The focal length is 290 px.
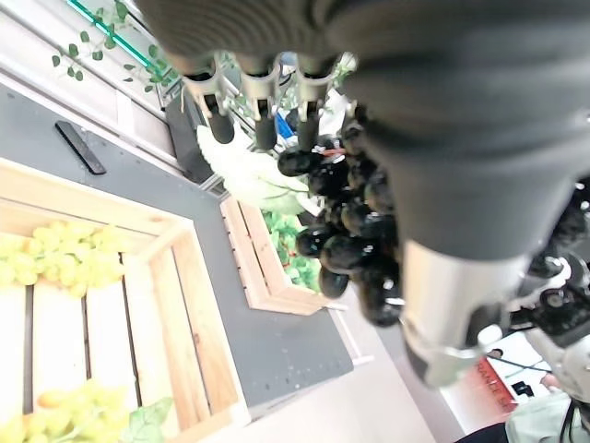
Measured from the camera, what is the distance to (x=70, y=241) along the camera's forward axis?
0.348 meters

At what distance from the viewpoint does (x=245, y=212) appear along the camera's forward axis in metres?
0.816

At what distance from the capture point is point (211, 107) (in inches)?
5.71

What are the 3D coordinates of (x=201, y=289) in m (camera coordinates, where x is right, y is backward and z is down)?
(-0.142, -0.410, 0.074)

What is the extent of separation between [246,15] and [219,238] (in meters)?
0.735

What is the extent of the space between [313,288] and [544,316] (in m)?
0.621

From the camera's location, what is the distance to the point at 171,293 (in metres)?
0.432

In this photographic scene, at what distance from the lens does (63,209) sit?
34.7 cm

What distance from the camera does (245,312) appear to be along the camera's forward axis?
64.6cm

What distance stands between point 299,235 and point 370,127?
75 millimetres

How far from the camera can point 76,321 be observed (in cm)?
33.0

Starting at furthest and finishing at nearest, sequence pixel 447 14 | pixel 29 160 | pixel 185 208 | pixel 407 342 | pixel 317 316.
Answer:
pixel 317 316
pixel 185 208
pixel 29 160
pixel 407 342
pixel 447 14

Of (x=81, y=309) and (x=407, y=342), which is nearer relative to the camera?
(x=407, y=342)

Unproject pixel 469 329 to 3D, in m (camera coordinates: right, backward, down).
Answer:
(0.042, -0.071, 0.023)

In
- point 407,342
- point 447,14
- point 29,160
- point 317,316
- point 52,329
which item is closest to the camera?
point 447,14

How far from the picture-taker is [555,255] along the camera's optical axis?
0.139m

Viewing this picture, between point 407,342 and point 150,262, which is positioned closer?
point 407,342

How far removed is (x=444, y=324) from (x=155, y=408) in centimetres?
37.3

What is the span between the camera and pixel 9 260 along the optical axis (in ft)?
0.983

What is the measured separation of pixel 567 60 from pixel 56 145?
684mm

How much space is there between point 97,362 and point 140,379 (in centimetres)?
5.3

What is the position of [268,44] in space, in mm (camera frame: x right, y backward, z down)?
(-8, -71, -47)

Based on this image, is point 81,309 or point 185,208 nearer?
point 81,309
